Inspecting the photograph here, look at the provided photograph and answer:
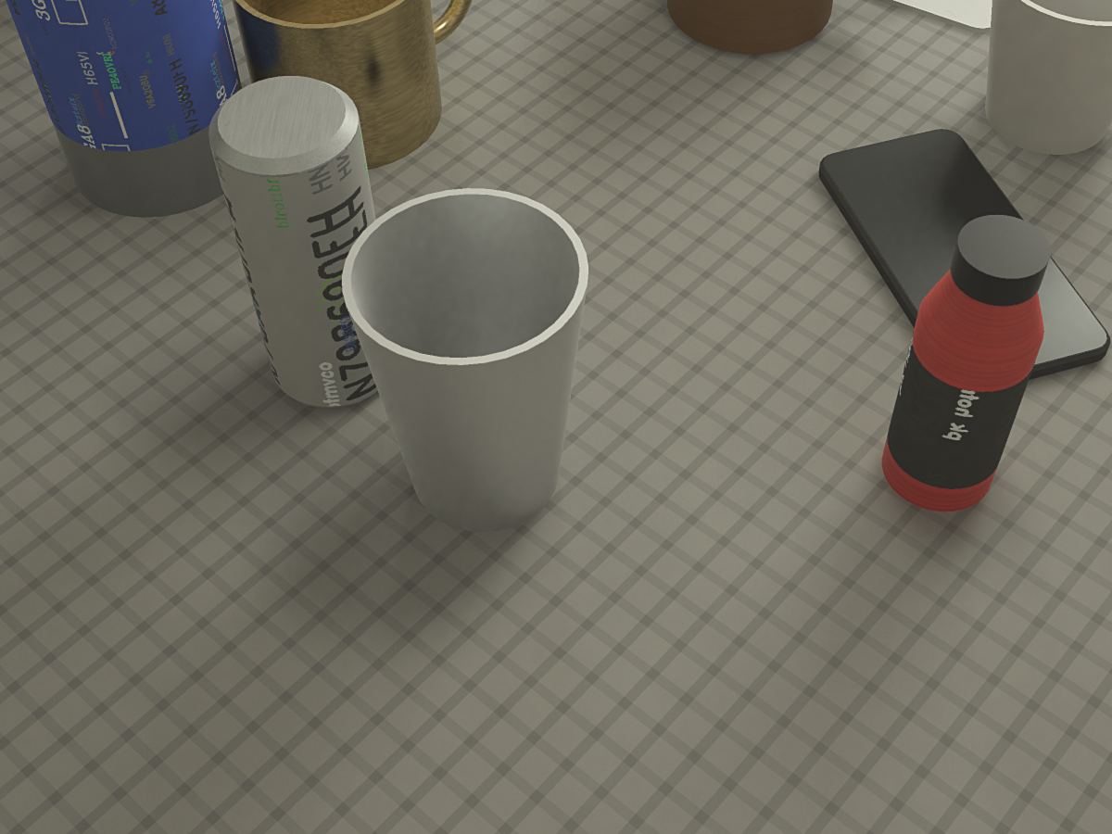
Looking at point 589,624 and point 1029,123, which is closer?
point 589,624

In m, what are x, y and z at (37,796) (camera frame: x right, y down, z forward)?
(-0.177, 0.130, 0.489)

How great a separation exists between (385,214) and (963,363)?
0.21 meters

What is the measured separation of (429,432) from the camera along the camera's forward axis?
49.7 cm

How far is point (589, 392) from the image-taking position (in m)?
0.60

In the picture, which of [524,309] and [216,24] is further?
[216,24]

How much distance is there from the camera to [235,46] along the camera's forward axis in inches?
29.51

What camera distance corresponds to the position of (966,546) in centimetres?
54.3

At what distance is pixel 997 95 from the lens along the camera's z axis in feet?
2.22

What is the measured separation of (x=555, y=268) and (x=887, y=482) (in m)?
0.16

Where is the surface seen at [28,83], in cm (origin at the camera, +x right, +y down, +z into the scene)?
(-27.1, -17.1, 73.4)

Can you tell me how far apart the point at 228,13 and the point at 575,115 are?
0.21 metres

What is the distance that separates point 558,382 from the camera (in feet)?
1.62

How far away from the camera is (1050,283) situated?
0.62 m

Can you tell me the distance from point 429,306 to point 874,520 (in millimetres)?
189

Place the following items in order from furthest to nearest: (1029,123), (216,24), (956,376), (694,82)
(694,82)
(1029,123)
(216,24)
(956,376)

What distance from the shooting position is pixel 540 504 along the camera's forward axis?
1.820 feet
